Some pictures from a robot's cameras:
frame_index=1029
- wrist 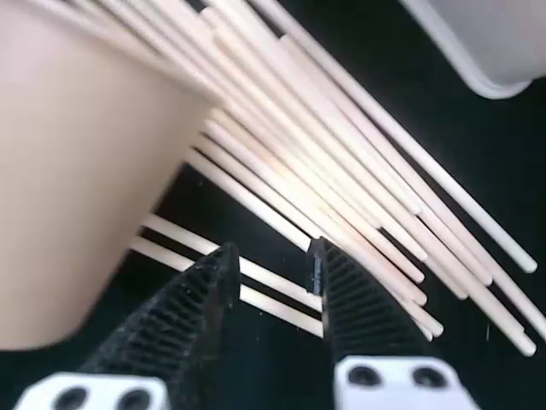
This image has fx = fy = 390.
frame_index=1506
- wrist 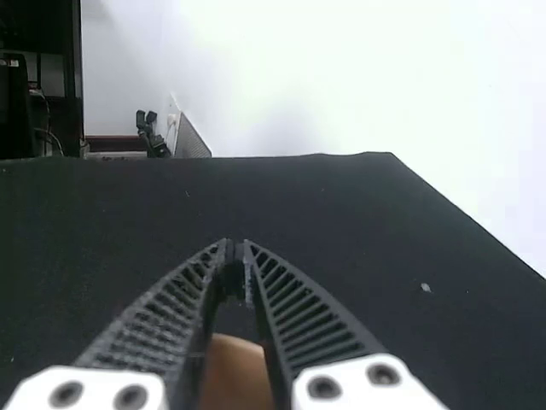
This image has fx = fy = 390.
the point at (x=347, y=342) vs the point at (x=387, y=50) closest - The point at (x=347, y=342)
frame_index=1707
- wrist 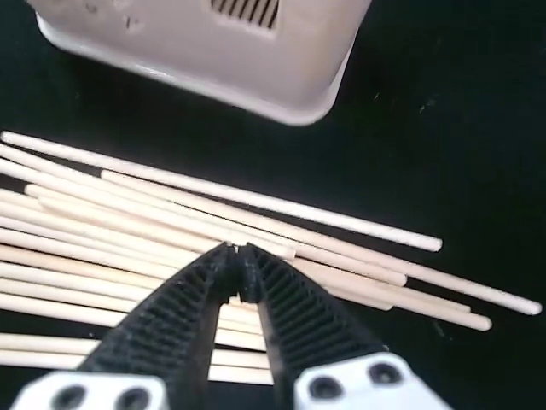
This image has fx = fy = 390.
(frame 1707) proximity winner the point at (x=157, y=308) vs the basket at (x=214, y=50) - The point at (x=157, y=308)
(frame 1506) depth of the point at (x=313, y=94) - 64.7cm
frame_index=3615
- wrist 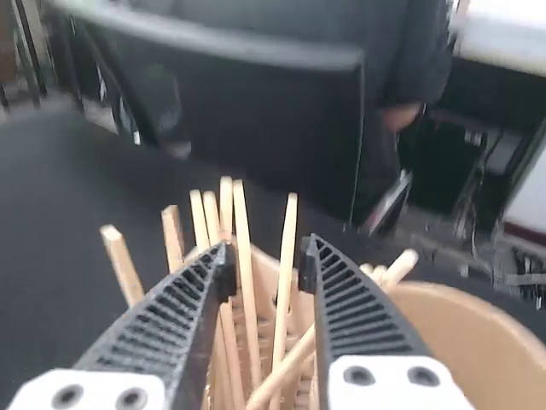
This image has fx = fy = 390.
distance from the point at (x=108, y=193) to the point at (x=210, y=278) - 38.5cm
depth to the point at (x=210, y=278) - 11.6cm
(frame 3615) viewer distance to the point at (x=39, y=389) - 7.3cm
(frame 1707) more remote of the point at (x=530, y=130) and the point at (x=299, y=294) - The point at (x=530, y=130)
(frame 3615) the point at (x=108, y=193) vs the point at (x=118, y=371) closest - The point at (x=118, y=371)
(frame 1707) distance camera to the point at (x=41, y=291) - 15.7cm
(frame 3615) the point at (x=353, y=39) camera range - 42.6cm
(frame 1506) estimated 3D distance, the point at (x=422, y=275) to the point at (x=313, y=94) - 42.7cm
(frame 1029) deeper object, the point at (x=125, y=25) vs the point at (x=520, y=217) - The point at (x=520, y=217)
